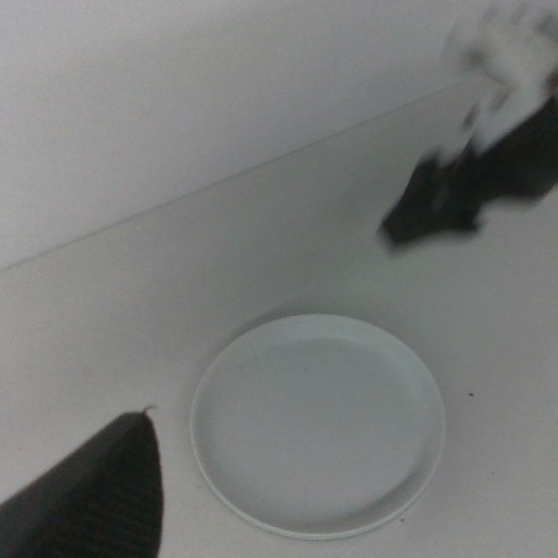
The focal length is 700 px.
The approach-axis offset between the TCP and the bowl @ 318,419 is 37 cm.
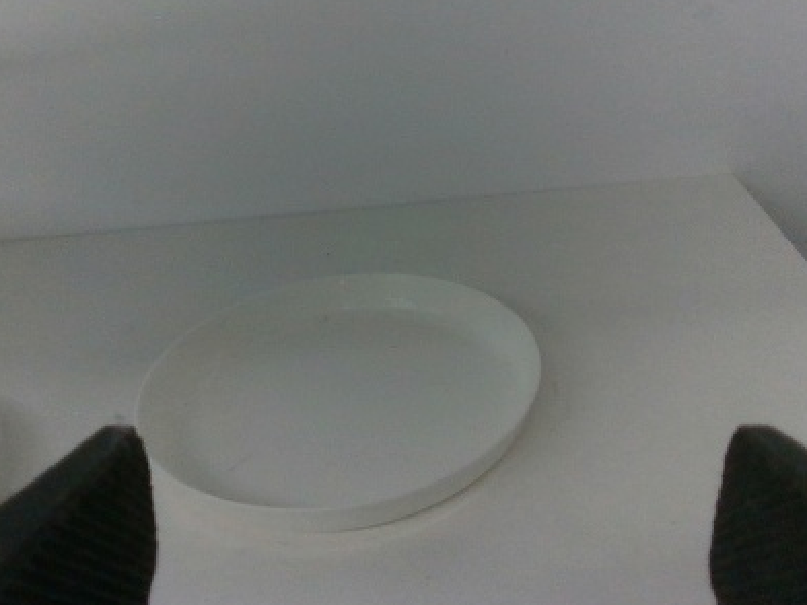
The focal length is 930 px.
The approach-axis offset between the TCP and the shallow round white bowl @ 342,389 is 30 cm.
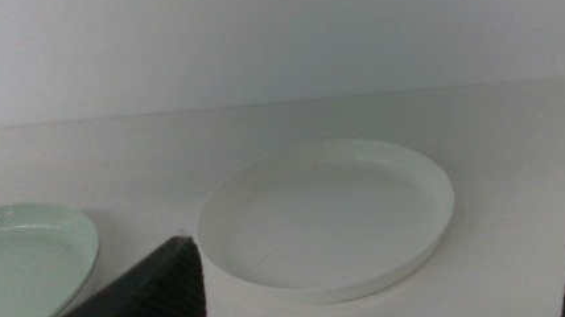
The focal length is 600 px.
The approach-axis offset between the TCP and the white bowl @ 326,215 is 30 cm.
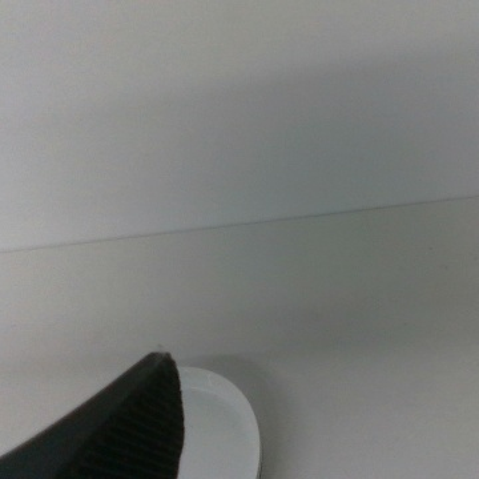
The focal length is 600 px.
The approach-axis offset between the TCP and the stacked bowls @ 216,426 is 32 cm.
